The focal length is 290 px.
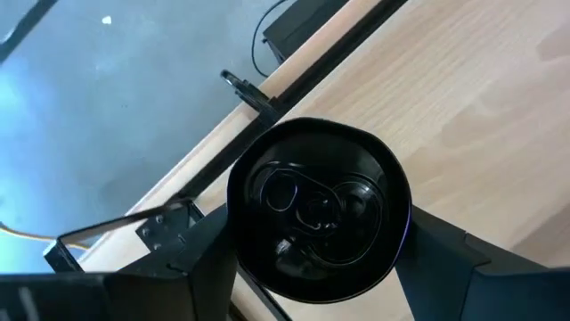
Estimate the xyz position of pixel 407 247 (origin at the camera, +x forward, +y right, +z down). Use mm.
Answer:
(87, 36, 25)

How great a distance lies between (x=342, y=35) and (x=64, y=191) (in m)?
1.458

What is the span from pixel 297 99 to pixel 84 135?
1327 millimetres

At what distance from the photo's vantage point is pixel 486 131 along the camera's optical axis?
0.718 feet

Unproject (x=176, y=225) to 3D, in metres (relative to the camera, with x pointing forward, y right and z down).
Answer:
(0.264, -0.101, 0.057)

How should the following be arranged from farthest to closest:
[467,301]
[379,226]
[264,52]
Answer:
1. [264,52]
2. [379,226]
3. [467,301]

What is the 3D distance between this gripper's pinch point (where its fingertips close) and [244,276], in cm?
16.6

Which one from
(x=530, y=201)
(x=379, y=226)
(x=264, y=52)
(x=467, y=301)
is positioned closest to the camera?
(x=467, y=301)

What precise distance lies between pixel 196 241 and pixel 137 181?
128.9cm

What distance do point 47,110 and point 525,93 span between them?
1639 mm

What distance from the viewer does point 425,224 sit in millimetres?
81

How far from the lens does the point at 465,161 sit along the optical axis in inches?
8.72

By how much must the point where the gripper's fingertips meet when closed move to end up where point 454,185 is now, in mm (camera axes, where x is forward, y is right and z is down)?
(113, 120, -2)

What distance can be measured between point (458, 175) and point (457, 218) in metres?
0.033

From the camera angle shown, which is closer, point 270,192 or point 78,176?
point 270,192

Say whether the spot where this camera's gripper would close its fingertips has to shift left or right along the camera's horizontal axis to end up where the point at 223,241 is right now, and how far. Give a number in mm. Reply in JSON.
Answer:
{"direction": "left", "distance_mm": 28}

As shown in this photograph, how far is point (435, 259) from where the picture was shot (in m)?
0.074

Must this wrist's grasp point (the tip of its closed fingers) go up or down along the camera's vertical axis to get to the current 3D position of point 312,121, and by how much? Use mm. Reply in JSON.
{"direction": "up", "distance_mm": 32}

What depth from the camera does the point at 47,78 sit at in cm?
126.5

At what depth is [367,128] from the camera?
0.763ft

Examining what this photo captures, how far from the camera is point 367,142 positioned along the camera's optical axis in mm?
85

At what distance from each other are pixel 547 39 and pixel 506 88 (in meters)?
0.044

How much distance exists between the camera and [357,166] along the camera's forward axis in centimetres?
8.6

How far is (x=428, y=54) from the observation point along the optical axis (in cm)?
22.4

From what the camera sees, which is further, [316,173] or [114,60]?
[114,60]

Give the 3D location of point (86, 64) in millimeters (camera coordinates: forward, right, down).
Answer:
(1236, -866, -426)

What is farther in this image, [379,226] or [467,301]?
[379,226]
